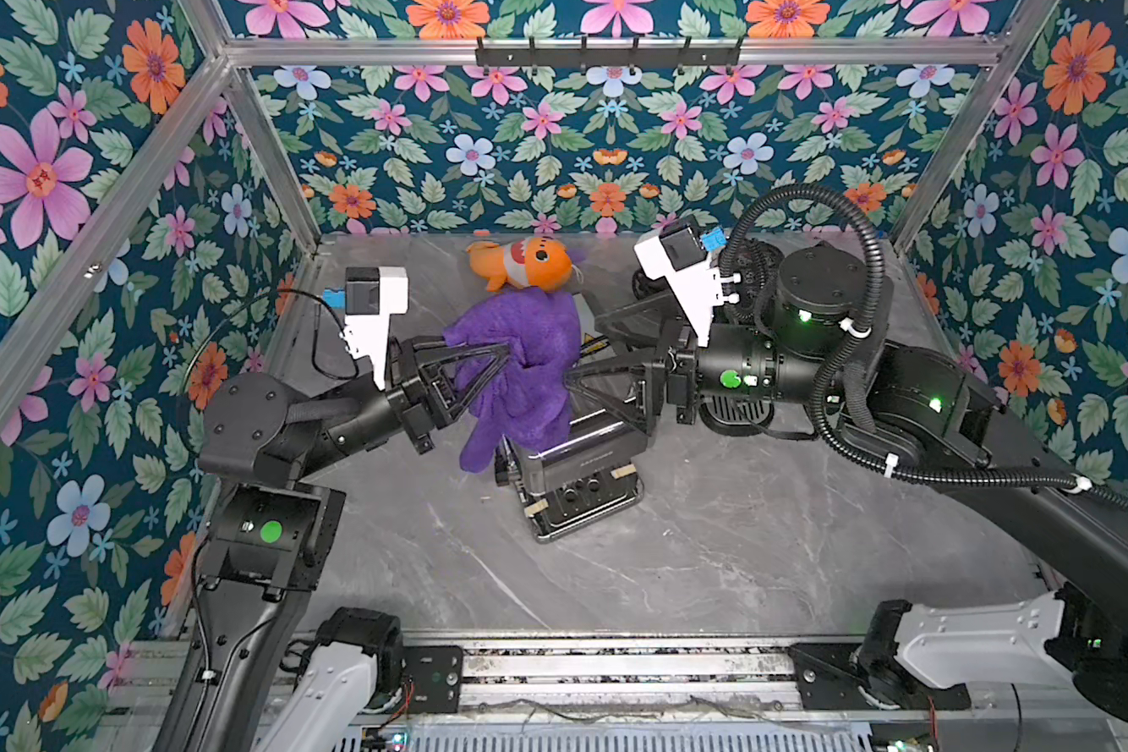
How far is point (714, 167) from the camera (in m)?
1.143
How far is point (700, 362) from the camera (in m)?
0.525
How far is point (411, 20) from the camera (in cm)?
92.5
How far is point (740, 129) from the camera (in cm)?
108.2
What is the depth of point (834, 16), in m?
0.923
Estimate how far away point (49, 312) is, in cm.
62.3
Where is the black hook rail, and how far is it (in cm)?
(687, 56), 93.3 cm
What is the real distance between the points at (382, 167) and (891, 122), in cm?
90.2
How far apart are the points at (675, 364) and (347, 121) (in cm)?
83.3
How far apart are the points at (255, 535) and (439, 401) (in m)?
0.161
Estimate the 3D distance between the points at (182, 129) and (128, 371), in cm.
33.3
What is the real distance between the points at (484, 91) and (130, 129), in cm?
49.3
